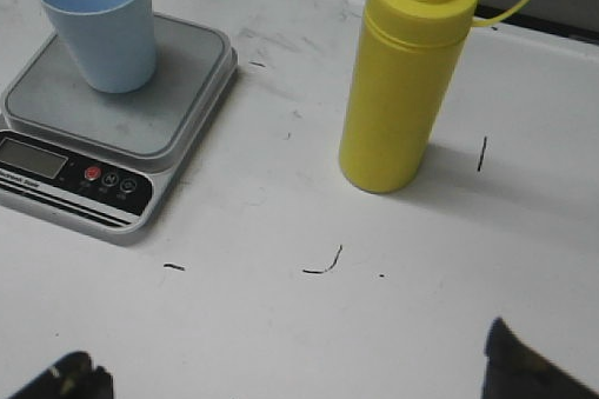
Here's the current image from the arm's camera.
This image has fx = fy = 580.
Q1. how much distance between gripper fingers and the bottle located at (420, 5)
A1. 26.2 centimetres.

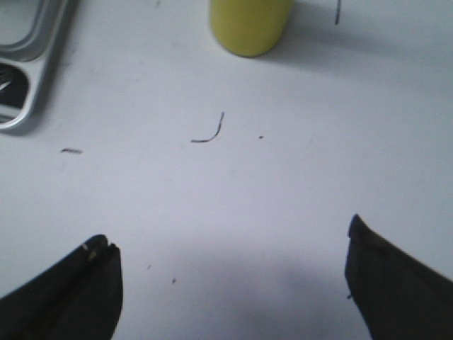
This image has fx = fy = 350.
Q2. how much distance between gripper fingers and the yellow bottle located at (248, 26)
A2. 19.3 centimetres.

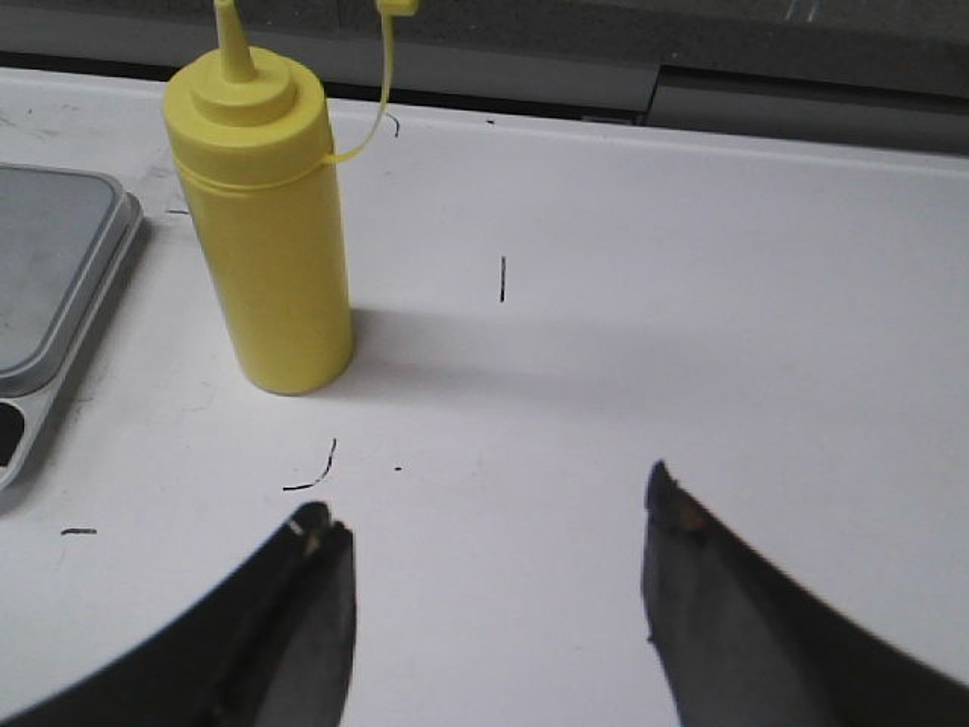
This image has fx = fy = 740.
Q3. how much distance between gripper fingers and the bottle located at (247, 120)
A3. 21.3 centimetres.

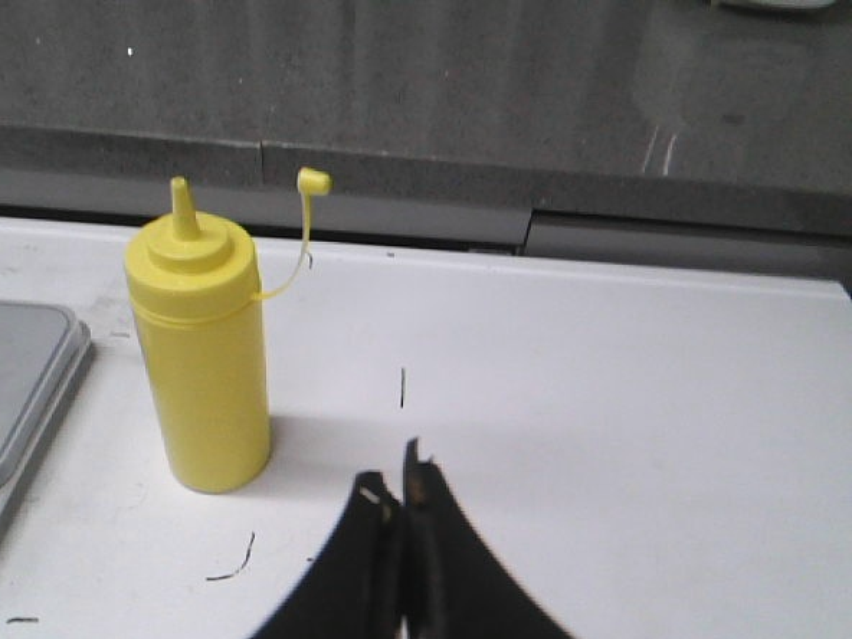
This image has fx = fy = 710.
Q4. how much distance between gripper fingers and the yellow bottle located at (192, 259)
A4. 23.0 centimetres.

